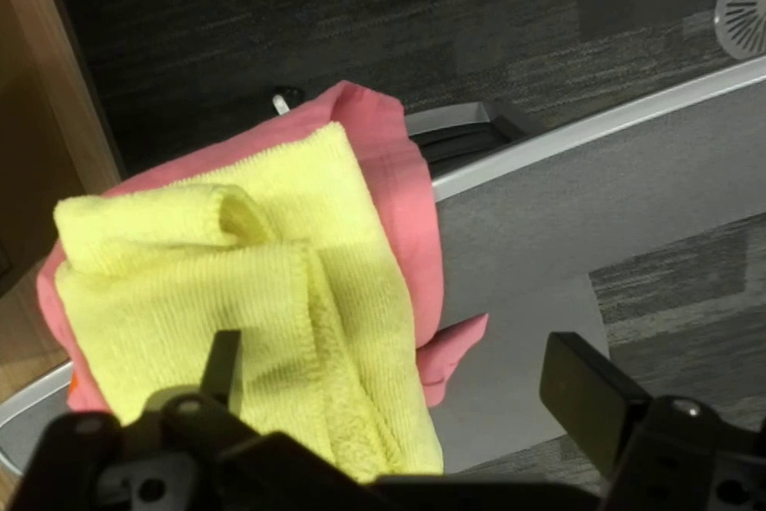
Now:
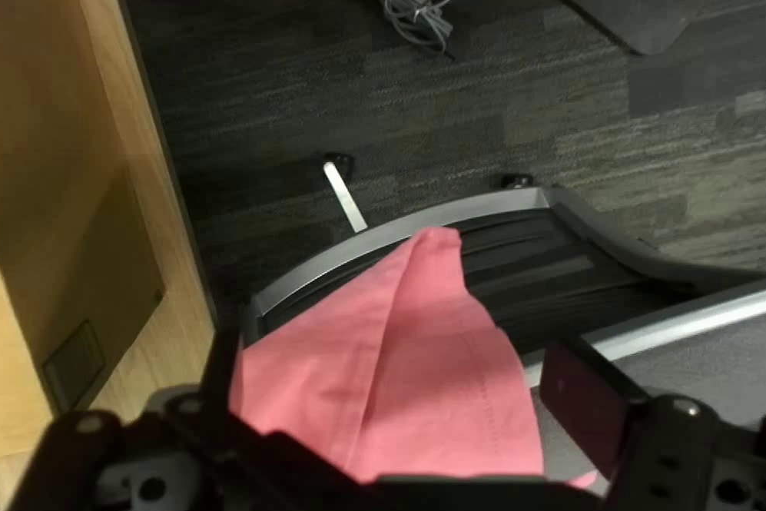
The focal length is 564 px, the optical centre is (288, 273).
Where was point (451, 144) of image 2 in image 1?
[402, 74]
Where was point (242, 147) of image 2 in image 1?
[189, 83]
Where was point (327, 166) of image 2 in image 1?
[276, 100]
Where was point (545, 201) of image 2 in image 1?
[486, 115]
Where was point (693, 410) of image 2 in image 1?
on the gripper
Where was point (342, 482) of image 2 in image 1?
on the gripper
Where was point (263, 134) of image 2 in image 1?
[210, 68]
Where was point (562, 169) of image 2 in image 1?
[513, 97]
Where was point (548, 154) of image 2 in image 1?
[499, 82]
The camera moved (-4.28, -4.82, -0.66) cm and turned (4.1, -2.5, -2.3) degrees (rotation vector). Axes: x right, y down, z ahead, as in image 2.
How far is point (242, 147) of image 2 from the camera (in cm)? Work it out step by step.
Match in image 1: (189, 83)
Lens distortion: small
Corrected for the turn = (189, 83) rotated by (-4.1, 2.5, 2.3) degrees = (223, 125)
Disparity in y = 125 - 147 = -22 px
Pixels from centre = 125 - 273 = -148 px
Depth = (focal length * move down - pixels from centre * move ahead) / disparity = (564 * (-4.82) - (-148) * (-0.66)) / (-22) = (-2718.48 - 97.68) / (-22) = -2816.16 / (-22) = 128.0 cm
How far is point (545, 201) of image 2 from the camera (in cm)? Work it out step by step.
Match in image 1: (486, 115)
Lens distortion: small
Corrected for the turn = (486, 115) rotated by (-4.1, 2.5, 2.3) degrees = (516, 164)
Disparity in y = 164 - 201 = -37 px
Pixels from centre = 164 - 273 = -109 px
Depth = (focal length * move down - pixels from centre * move ahead) / disparity = (564 * (-4.82) - (-109) * (-0.66)) / (-37) = (-2718.48 - 71.94) / (-37) = -2790.42 / (-37) = 75.4 cm
